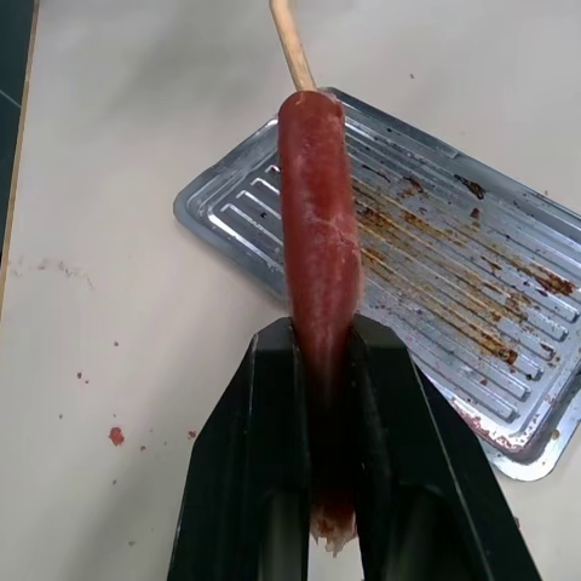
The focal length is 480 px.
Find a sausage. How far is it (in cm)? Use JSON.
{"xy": [322, 266], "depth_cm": 8.8}
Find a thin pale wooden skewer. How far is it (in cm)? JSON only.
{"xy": [287, 24], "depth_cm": 12.3}
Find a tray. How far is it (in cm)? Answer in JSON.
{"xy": [516, 301], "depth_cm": 23.5}
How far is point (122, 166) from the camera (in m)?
0.29
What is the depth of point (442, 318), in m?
0.23
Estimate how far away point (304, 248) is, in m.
0.09
